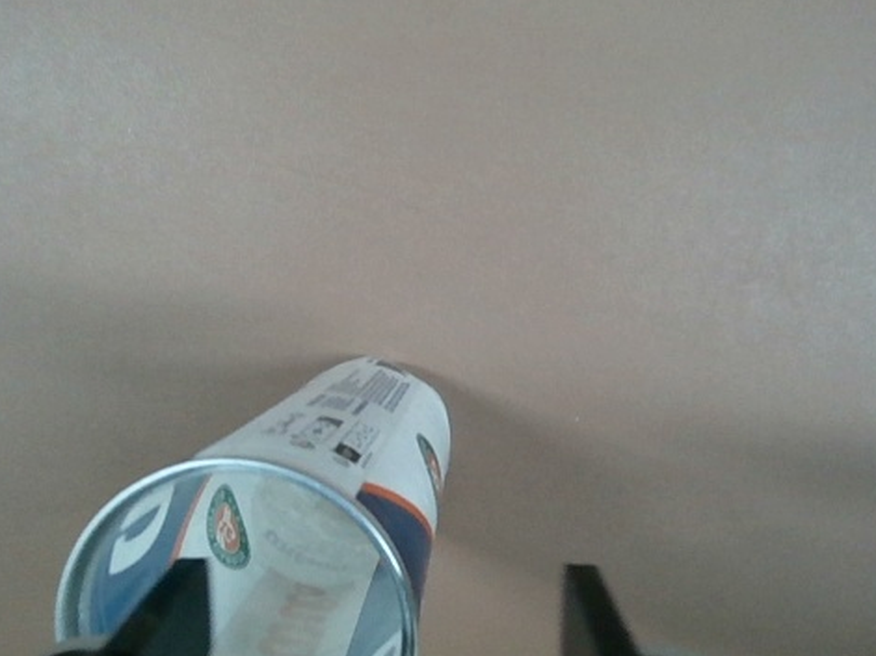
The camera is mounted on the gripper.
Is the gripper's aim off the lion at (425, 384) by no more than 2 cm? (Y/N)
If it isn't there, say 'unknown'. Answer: unknown
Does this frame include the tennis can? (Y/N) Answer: Y.
